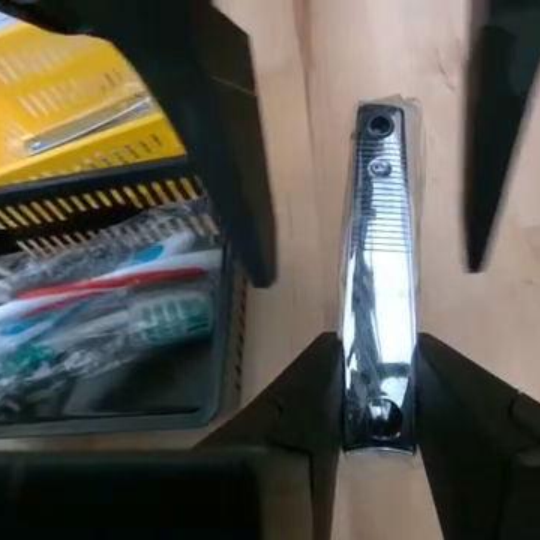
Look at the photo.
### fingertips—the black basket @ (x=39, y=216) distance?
20.1 cm

